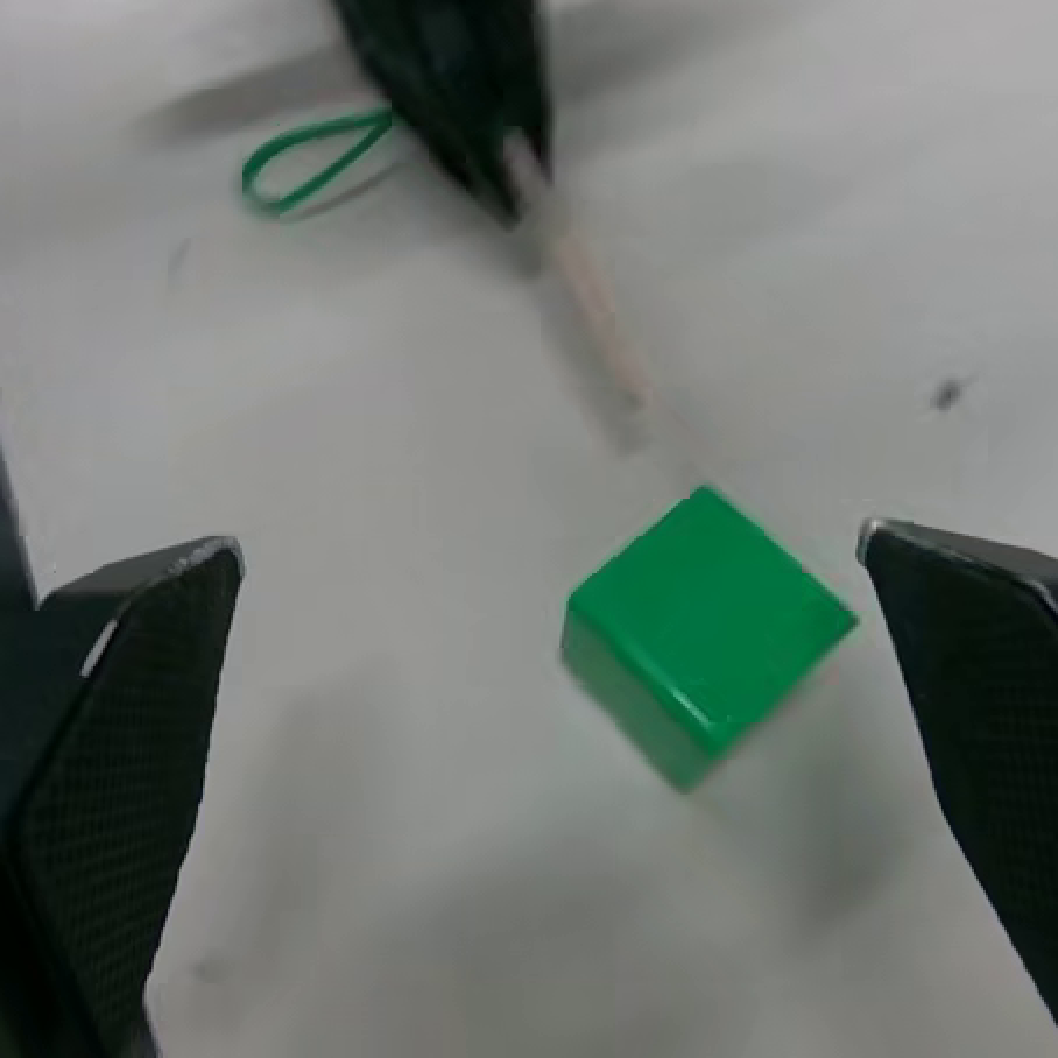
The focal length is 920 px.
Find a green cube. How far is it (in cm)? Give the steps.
Position in the image: (704, 625)
Endpoints: (615, 552), (775, 712)
Size in pixels = √((775 − 615)² + (712 − 552)²) = 226 px
Actual size ≈ 3.0 cm
Distance from the camera = focal length × actual size ÷ size in pixels = 920 × 3.0 ÷ 226 = 12.2 cm
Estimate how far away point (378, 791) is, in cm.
13.3
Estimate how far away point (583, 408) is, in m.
0.17
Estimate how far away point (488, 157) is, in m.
0.17
